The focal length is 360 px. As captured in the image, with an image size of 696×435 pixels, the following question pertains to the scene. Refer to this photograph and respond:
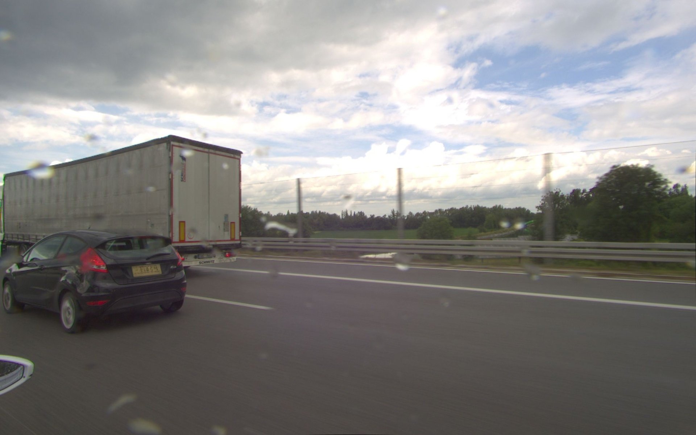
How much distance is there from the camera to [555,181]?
13.1 meters

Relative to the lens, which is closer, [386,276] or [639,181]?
[386,276]

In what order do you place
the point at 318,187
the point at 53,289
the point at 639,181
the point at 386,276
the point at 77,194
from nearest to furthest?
the point at 53,289 → the point at 386,276 → the point at 77,194 → the point at 318,187 → the point at 639,181

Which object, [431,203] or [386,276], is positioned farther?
[431,203]

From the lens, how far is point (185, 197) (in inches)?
379

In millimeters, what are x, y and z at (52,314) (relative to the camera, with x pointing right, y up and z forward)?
(-4722, -1382, 5681)

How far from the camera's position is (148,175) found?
10.7m

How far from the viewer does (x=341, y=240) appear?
16706mm

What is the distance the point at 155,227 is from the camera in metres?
10.4

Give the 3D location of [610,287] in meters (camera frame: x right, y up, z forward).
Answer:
(6.49, -1.50, 8.82)

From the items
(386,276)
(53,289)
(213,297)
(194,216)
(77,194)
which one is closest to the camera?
(213,297)

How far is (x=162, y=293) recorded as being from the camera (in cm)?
439

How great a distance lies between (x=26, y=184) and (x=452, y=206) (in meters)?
18.8

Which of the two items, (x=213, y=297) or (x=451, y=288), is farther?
(x=451, y=288)

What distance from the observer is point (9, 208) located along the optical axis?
17.1 meters

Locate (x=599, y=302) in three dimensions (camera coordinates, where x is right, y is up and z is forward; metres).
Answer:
(5.02, -1.50, 7.11)

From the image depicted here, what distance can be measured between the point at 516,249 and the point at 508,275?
209 centimetres

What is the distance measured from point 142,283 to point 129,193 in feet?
27.2

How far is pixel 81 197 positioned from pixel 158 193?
196 inches

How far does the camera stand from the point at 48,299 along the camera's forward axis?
538 cm

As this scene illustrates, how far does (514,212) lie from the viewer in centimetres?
1389

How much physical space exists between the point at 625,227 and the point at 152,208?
54560mm

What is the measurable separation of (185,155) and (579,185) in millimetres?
12977
